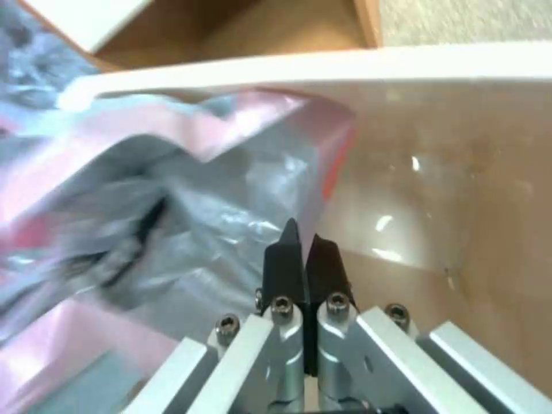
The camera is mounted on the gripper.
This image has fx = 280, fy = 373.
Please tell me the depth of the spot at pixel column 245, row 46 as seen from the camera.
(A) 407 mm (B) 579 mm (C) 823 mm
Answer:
B
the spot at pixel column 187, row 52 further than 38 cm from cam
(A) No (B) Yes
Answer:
B
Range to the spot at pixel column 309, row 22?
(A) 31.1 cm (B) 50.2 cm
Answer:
B
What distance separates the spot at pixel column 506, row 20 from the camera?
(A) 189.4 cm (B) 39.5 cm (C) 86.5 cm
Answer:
B
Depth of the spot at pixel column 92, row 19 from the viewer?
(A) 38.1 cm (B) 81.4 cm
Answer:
A
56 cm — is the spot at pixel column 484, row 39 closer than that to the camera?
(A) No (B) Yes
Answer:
B
